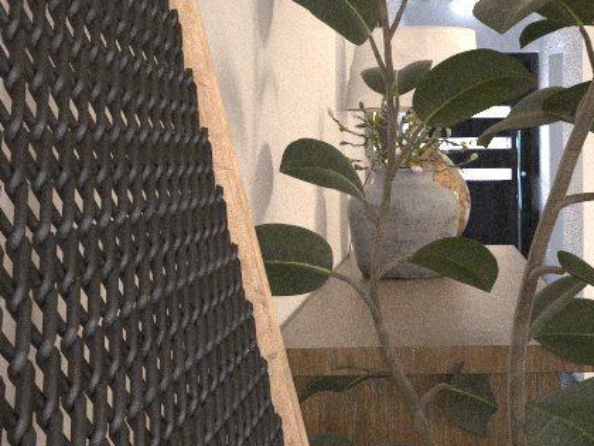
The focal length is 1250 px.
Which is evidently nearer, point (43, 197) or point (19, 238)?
point (19, 238)

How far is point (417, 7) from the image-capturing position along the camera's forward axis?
34.4ft

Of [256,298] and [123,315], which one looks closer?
[123,315]

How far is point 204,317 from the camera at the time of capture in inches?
29.0

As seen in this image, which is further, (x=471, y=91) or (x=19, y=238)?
(x=471, y=91)

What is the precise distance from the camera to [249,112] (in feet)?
5.58

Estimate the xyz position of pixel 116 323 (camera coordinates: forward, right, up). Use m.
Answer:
(0.55, -0.08, -0.04)

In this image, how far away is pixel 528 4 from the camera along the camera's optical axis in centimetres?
120

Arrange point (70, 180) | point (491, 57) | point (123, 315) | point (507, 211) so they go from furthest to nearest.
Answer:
point (507, 211), point (491, 57), point (123, 315), point (70, 180)

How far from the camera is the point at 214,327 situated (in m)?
0.73

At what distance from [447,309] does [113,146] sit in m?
1.51

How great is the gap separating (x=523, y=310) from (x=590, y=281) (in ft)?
0.35

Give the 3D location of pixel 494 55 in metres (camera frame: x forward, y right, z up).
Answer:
(1.70, 0.27, 0.23)

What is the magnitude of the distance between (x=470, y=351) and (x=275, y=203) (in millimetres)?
425

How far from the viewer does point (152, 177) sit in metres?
0.68

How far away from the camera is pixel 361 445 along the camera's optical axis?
1.75m

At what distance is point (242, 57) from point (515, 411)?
26.0 inches

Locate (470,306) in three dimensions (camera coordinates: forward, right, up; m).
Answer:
(2.12, 0.30, -0.14)

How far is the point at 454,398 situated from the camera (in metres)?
1.68

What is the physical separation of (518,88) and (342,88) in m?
1.63

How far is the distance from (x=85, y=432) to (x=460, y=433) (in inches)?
52.0

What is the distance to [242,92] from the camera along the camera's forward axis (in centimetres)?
164

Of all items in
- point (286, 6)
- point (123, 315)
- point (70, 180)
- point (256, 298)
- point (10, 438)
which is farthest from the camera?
point (286, 6)
